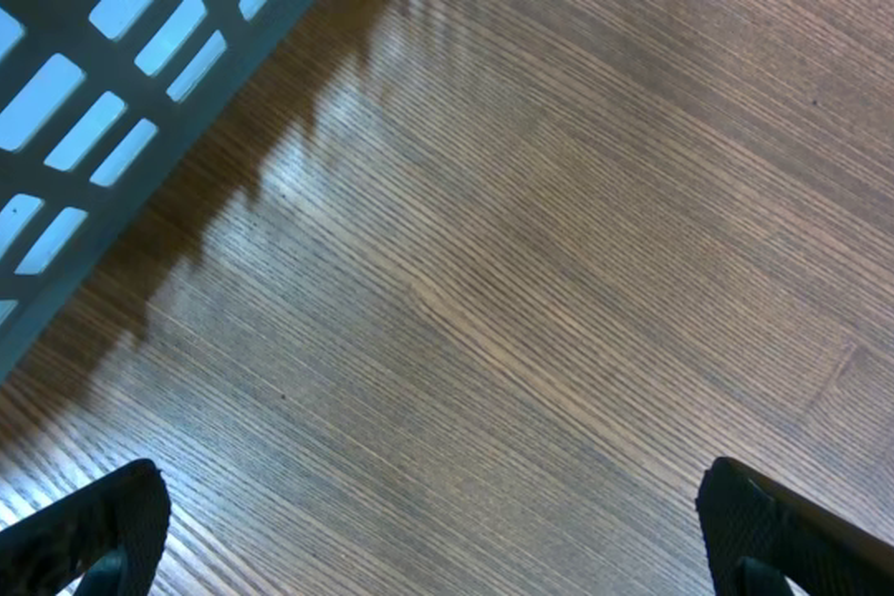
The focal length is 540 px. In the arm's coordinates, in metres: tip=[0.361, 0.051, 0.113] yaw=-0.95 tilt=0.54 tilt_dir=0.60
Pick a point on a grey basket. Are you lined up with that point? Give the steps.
Grey basket: at (68, 91)
Spot straight below the gripper: (432, 408)
Gap right in the image ≈ -0.094 m
Gap up in the image ≈ 0.089 m
Image right, in the arm's axes = (cos(yaw), sin(yaw)) = (cos(-0.95), sin(-0.95)) = (0.582, -0.813)
Image up, in the arm's axes = (-sin(yaw), cos(yaw)) = (0.813, 0.582)
Move = gap right × image right + gap up × image up = -0.094 × (0.582, -0.813) + 0.089 × (0.813, 0.582) = (0.018, 0.128) m
New position = tip + move = (0.361, 0.051) + (0.018, 0.128) = (0.379, 0.179) m
Length of the move = √(0.018² + 0.128²) = 0.129 m
Lined up (within 0.02 m)? 0.129 ≥ 0.02, so no
